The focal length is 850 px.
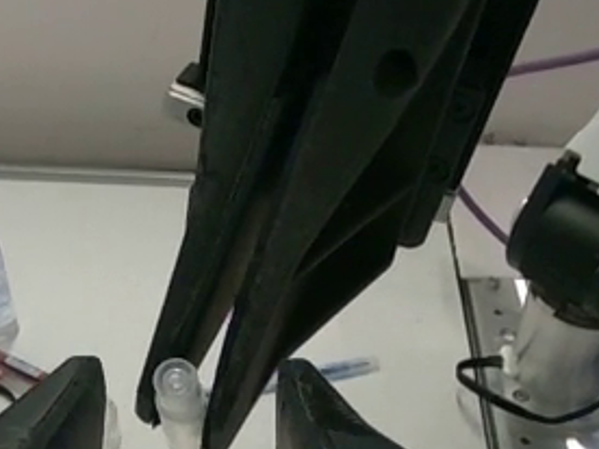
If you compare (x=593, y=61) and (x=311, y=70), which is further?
(x=593, y=61)

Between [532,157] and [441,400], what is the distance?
1.108 ft

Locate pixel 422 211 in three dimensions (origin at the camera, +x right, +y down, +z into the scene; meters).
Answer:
(0.029, -0.003, 0.210)

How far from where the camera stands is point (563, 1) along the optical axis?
2.533ft

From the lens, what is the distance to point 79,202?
2.430 feet

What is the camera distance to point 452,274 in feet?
2.25

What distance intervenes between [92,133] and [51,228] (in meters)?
0.17

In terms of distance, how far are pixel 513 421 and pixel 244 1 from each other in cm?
44.8

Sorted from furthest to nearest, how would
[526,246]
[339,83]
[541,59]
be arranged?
1. [541,59]
2. [526,246]
3. [339,83]

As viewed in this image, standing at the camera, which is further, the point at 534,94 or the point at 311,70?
the point at 534,94

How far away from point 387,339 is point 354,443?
1.728ft

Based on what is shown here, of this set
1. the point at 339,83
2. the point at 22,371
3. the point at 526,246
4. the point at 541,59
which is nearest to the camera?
the point at 339,83

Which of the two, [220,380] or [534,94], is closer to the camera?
[220,380]

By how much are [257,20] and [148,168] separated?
72.3 cm

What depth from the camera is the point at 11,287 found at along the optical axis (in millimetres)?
643

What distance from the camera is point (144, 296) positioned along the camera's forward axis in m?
0.64

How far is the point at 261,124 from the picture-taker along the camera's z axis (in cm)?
16.3

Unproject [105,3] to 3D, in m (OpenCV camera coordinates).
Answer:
(-0.176, -0.199, 0.765)

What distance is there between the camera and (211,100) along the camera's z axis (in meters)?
0.16

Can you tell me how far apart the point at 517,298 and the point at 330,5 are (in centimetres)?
52.9

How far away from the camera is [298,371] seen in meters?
0.13

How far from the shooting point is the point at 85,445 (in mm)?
127

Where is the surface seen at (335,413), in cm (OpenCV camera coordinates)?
(0.5, 2.5, 11.2)
